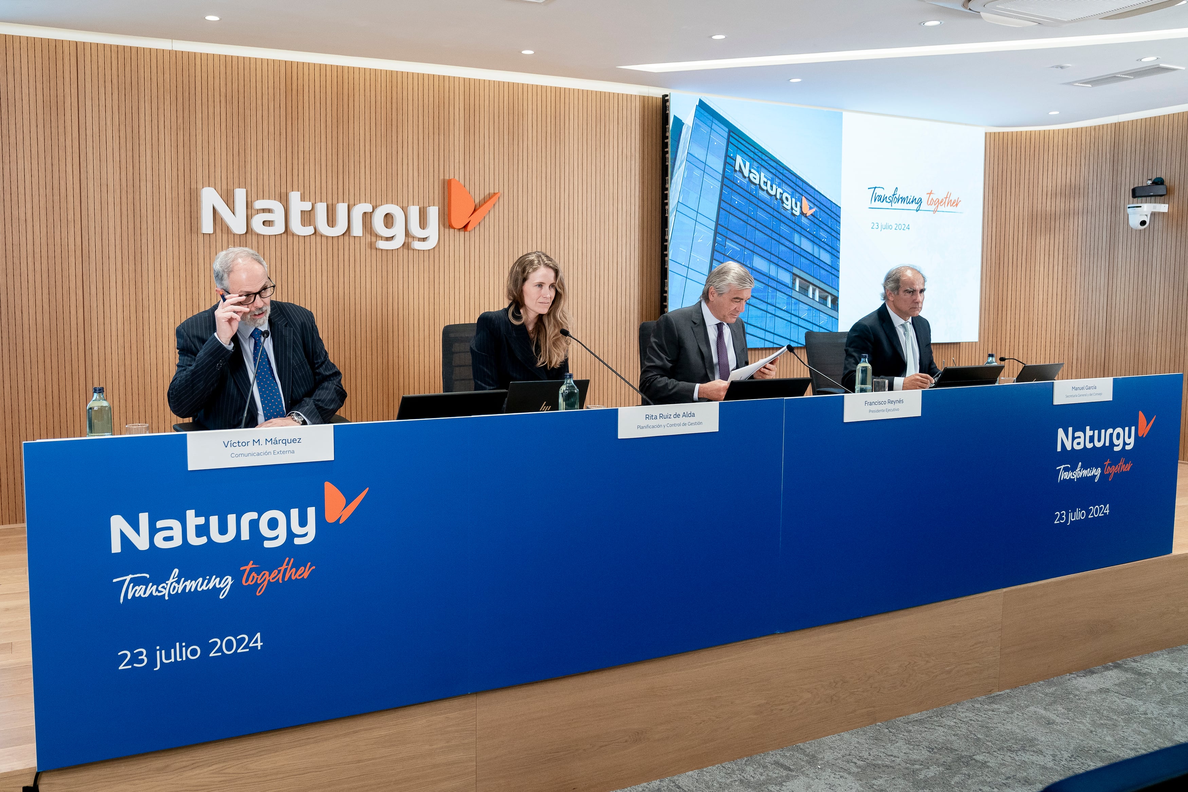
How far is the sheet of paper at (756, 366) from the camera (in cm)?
321.7
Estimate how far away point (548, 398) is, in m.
2.484
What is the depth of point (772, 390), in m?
2.734
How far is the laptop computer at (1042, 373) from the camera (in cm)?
336.7
